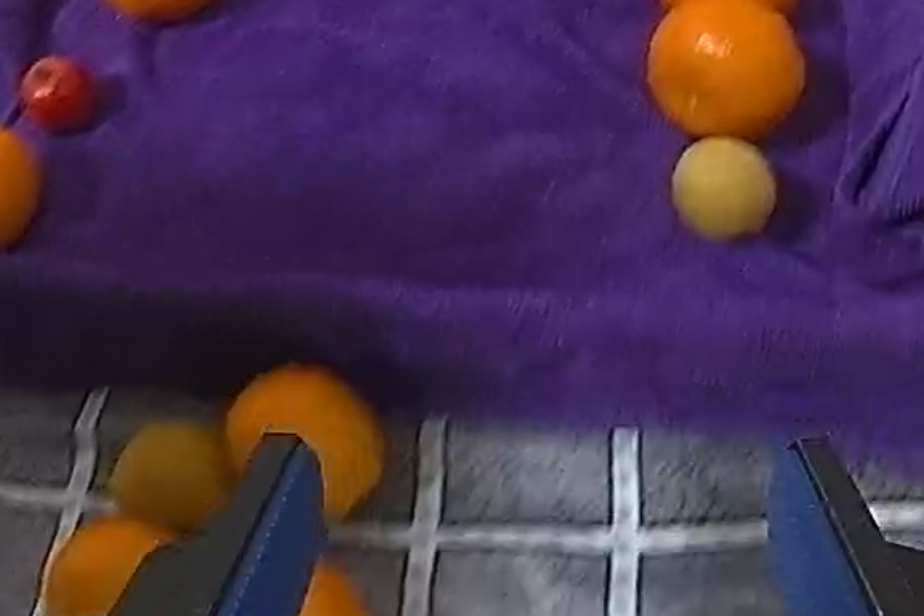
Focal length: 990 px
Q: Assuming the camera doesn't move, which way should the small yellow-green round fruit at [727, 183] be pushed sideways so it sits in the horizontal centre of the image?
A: left
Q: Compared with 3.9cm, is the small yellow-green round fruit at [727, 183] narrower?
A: yep
